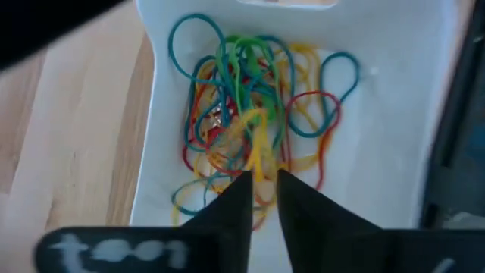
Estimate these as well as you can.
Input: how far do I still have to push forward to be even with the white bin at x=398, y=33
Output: About 9.4 cm.
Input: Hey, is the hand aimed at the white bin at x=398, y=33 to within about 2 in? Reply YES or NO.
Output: NO
